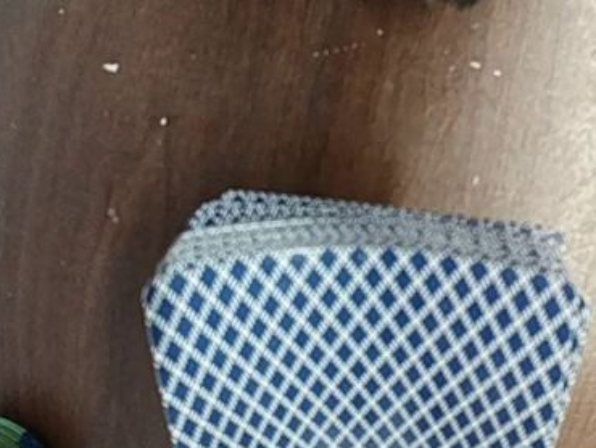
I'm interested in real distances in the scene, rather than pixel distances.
Between point (540,68) and point (590,345), the distance is 7.6 cm.
Point (422,78) lies at roughly 12.6 cm from the camera.
Point (422,78) and point (434,34) sit about 1.1 cm from each other.
From the look of it, point (397,81) is 12.7 cm from the camera.
